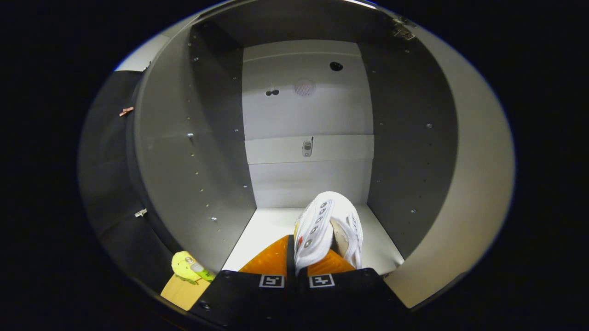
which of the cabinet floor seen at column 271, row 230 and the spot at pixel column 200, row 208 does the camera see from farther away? The cabinet floor seen at column 271, row 230.
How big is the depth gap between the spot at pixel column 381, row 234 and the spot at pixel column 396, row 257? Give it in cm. Around 8.1 cm.
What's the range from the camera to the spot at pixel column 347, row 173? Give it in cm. Around 38.5 cm.
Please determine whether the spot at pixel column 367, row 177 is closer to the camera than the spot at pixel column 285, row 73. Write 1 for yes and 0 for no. 0
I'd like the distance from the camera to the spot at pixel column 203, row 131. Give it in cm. Around 20.9 cm.
